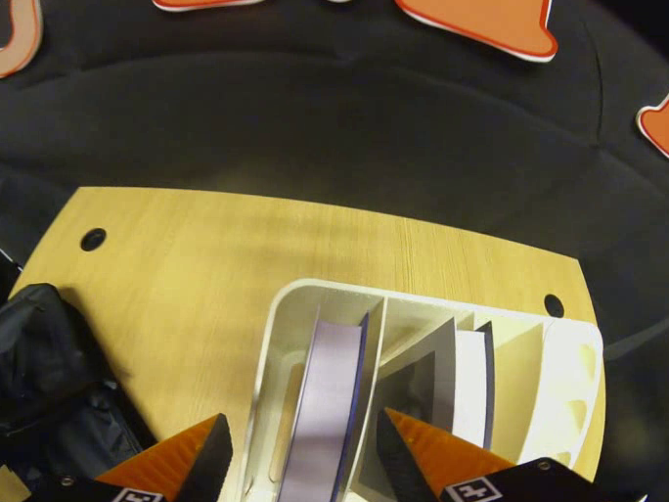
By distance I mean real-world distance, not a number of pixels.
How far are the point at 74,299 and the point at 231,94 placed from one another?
1.359 feet

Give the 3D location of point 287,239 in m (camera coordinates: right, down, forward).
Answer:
(-0.073, -0.021, 0.491)

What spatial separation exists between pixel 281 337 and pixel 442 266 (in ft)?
1.046

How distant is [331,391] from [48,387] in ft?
1.148

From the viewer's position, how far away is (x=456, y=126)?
0.331m

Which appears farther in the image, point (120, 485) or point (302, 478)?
point (302, 478)

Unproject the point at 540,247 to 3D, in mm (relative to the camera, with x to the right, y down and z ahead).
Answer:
(428, -25, 557)

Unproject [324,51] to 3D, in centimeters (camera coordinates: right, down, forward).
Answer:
(-0.1, -22.7, 25.6)

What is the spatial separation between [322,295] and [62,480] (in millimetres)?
224

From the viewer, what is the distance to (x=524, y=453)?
194 mm

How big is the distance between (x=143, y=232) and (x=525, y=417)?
0.601 m

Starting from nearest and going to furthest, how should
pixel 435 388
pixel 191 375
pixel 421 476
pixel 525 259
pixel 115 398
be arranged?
pixel 421 476, pixel 435 388, pixel 115 398, pixel 191 375, pixel 525 259

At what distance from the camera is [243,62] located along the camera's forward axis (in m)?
0.270

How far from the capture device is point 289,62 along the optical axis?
0.893ft

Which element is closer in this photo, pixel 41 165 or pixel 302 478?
pixel 302 478

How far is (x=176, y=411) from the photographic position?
305 millimetres

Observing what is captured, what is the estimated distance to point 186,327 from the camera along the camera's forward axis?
0.377 m

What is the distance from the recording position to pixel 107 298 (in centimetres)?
38.1

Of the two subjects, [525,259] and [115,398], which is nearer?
[115,398]

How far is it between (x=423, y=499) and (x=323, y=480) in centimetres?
8.0

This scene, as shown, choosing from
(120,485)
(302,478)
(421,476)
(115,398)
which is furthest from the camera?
(115,398)

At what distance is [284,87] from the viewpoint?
0.306 meters

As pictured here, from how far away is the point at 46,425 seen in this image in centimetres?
20.1
